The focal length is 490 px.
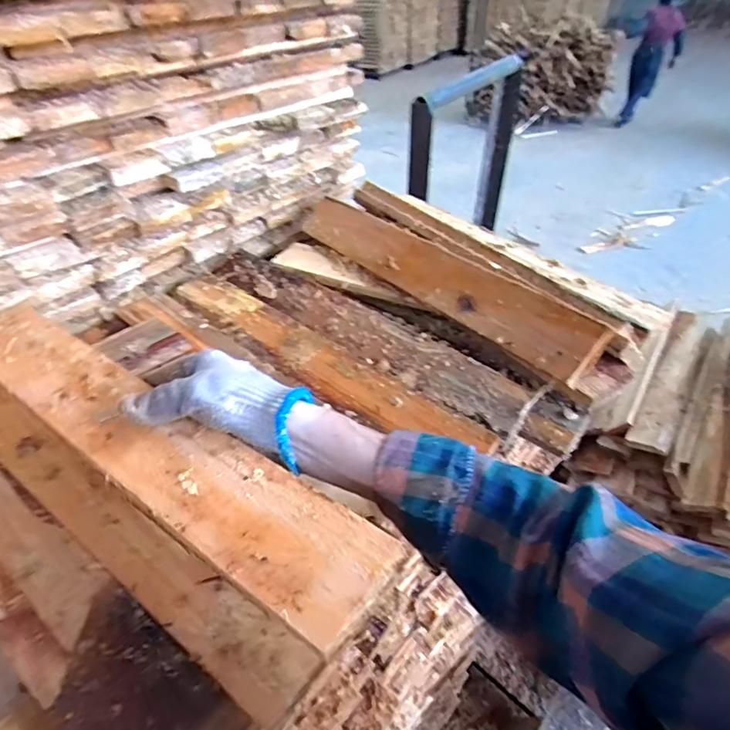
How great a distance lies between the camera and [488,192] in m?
1.427

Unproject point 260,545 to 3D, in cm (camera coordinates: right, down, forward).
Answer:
(-6.0, 10.5, 28.1)

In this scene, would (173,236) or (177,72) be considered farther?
(173,236)

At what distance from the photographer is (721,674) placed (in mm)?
207

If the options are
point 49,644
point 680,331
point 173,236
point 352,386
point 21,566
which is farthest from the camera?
point 680,331

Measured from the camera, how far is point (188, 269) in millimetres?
787

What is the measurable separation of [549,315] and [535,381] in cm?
8.1

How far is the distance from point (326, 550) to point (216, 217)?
614 mm

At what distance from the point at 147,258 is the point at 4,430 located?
0.309 meters

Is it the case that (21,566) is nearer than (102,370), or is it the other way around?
(21,566)

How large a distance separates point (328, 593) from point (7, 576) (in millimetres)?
269

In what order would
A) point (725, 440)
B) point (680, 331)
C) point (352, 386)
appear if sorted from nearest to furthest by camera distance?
point (352, 386) < point (725, 440) < point (680, 331)

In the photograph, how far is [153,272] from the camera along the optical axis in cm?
73.5

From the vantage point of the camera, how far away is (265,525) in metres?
0.292

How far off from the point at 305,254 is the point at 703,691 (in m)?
0.694

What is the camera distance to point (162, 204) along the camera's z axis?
2.258 feet

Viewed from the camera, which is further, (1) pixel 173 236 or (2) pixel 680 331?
(2) pixel 680 331

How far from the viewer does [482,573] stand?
0.322 meters

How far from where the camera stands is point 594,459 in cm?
114.6

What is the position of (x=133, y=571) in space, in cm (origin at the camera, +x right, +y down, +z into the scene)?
(-17.2, 15.3, 36.1)

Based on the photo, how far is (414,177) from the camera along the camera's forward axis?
99.5 cm

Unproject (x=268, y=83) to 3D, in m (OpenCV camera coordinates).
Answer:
(-0.138, -0.404, 0.698)

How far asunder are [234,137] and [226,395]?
1.636 ft
